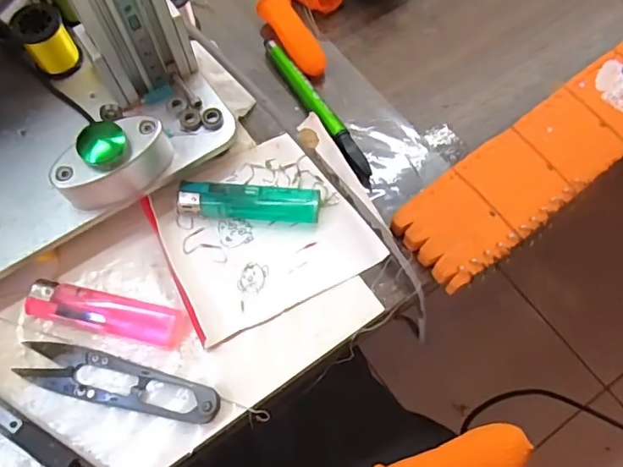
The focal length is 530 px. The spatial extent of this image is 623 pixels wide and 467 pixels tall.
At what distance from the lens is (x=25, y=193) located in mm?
277

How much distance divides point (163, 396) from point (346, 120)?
0.185 metres

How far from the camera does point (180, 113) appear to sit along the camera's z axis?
293 millimetres

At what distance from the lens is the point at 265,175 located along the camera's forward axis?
30.4cm

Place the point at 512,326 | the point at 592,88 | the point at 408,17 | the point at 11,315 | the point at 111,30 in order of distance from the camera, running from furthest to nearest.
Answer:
the point at 512,326 > the point at 408,17 > the point at 592,88 > the point at 11,315 > the point at 111,30

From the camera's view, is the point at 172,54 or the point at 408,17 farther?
the point at 408,17

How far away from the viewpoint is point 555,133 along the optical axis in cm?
29.8

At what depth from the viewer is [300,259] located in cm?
28.4

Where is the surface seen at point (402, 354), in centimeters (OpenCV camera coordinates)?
(15.4, 20.6, 89.4)

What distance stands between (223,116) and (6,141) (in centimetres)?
12.1

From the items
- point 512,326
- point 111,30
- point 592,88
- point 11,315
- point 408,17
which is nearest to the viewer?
point 111,30

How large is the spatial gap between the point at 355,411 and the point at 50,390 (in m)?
0.206

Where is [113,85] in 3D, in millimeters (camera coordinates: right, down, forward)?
(-105, -79, 281)

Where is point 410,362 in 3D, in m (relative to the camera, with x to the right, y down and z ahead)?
(0.167, 0.219, 0.895)

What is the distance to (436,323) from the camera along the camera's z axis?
938mm

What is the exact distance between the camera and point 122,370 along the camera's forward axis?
0.262 metres

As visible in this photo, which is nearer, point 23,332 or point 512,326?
point 23,332

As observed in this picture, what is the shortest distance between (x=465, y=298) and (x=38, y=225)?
81.9cm

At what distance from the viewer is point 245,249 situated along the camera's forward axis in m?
0.287

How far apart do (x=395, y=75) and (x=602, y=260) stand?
2.739 ft

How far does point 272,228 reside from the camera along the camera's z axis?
0.952ft

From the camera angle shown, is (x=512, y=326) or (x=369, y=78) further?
(x=512, y=326)

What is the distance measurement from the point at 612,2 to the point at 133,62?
0.308 m
